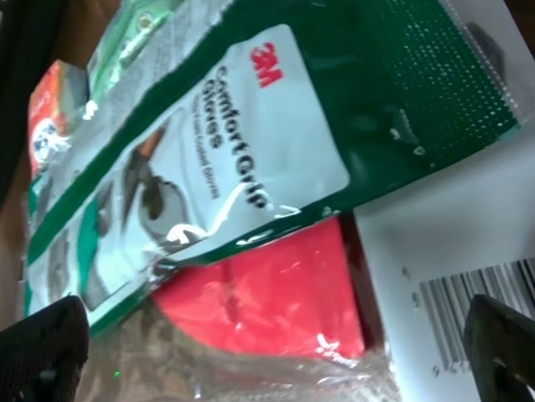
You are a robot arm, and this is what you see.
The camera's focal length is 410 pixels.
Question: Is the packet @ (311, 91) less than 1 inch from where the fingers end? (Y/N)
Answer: N

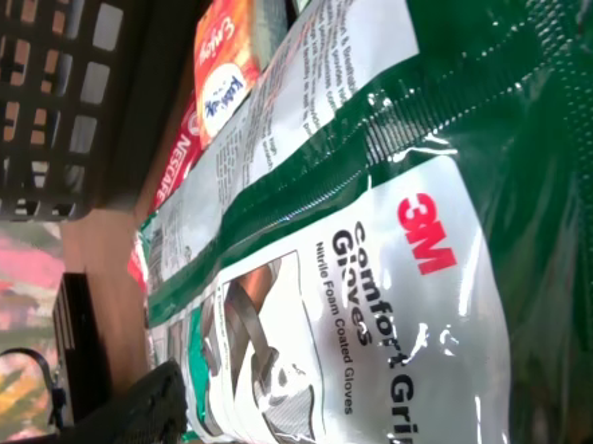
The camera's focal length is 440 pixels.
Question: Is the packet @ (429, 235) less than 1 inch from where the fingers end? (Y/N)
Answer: N

